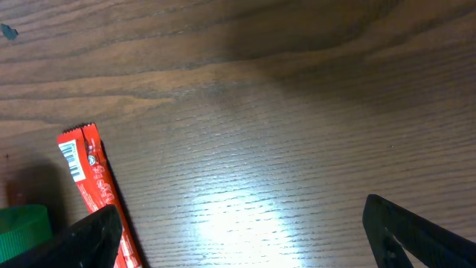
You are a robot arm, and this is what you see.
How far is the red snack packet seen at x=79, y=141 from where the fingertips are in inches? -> Approx. 6.4 inches
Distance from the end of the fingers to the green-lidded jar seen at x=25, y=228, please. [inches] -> Approx. 7.0 inches
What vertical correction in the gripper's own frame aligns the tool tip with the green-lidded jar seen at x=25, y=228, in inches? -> Down by 2.6 inches
